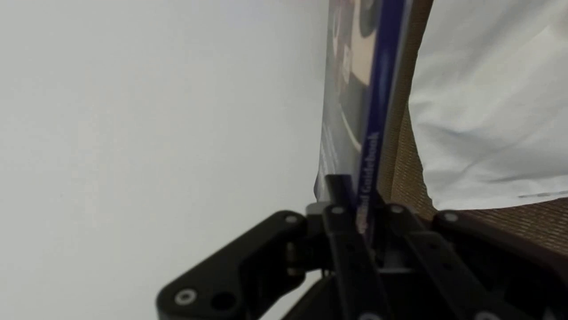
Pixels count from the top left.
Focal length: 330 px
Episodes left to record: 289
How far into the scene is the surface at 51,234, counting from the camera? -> 36.0 centimeters
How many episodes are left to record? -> 289 episodes
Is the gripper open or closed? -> It looks closed on the object between its fingers.
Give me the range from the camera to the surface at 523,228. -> 28.2 centimeters
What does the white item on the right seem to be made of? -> It seems to be made of soft fabric.
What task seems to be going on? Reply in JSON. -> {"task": "moving a book with the gripper"}
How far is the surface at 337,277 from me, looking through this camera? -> 8.3 centimeters
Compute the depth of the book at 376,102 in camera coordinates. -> 10.7 centimeters
